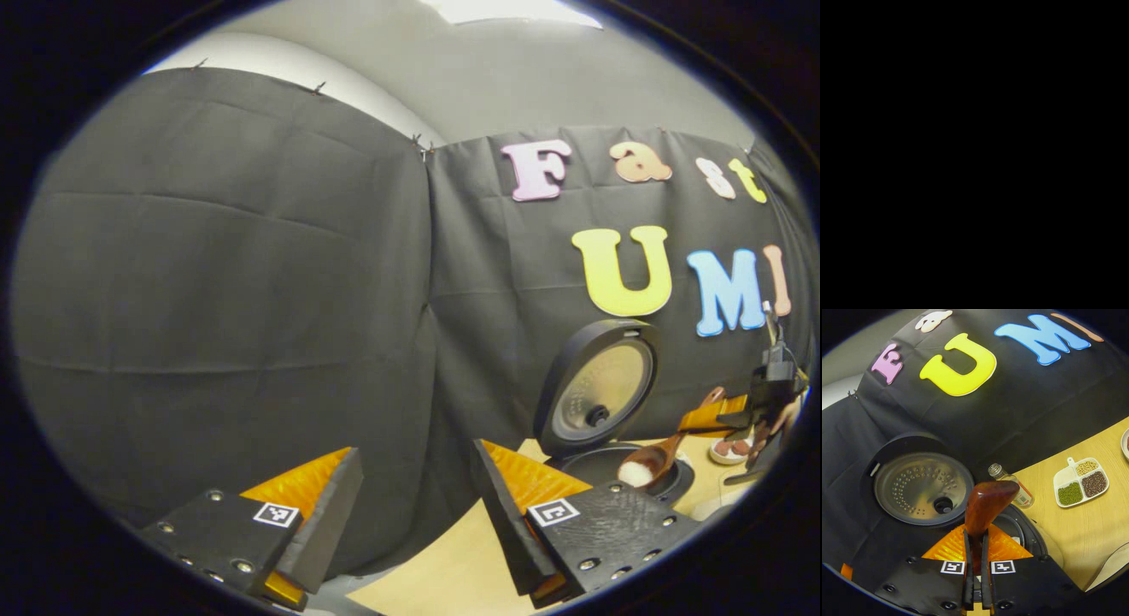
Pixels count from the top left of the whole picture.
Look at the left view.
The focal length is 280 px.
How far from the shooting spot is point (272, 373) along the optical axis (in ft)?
1.867

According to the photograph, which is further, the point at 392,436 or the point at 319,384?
the point at 392,436

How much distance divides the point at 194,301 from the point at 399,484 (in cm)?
91.1

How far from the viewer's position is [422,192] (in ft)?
3.854

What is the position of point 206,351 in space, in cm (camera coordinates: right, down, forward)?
(-43.0, 10.4, 45.1)

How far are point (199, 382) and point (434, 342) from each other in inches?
32.13

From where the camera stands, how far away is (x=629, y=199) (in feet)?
2.359

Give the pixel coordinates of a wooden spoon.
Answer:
[650, 462]

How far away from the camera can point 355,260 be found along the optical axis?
82.6 cm

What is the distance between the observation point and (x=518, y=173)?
1003 millimetres

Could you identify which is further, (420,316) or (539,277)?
(420,316)

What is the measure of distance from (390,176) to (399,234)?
31.1cm

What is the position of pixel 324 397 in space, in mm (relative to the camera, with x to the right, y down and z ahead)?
(-230, 270, 667)

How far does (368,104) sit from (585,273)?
2776 millimetres

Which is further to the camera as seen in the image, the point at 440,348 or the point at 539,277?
the point at 440,348

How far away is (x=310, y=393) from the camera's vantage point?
636mm

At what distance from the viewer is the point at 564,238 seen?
33.93 inches

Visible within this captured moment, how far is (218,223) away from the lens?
48.7 centimetres
